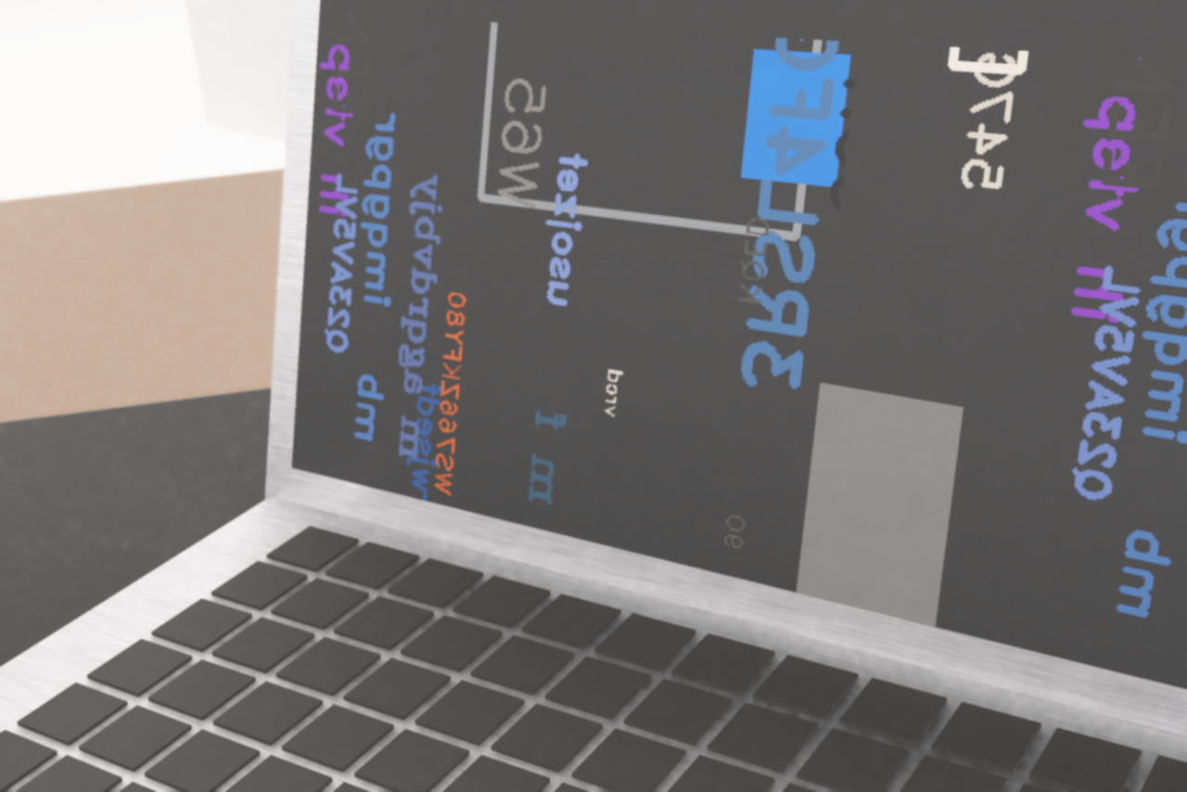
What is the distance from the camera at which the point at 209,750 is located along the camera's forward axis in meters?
0.325

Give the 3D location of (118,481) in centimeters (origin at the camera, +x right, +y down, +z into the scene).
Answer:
(-13.7, 2.5, 47.0)

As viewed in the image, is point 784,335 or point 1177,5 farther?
point 784,335

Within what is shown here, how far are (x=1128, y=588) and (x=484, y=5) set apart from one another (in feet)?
0.629

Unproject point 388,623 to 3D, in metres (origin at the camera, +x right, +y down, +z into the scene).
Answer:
(-0.046, 0.051, 0.364)

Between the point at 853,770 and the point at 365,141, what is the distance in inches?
7.62

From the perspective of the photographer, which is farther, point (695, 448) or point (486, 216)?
point (486, 216)

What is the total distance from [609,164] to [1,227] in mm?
3834

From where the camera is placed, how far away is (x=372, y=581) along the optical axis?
381mm

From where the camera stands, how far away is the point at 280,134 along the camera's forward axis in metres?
4.428

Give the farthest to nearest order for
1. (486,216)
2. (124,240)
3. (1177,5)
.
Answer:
1. (124,240)
2. (486,216)
3. (1177,5)

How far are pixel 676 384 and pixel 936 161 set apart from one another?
75 mm

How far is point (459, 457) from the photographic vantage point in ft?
1.289

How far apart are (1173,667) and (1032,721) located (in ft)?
0.092

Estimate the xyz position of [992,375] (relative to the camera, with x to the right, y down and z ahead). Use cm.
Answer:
(7.9, -0.4, 32.1)

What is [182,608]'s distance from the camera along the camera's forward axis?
379mm

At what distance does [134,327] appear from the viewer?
321.4 centimetres

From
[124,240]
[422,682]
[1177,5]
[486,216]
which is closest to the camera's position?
[1177,5]

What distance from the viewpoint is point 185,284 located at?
11.247 feet

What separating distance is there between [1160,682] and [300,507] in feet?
0.709

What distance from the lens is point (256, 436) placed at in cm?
49.2

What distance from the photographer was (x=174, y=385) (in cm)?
293.0

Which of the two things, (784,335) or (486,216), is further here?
(486,216)
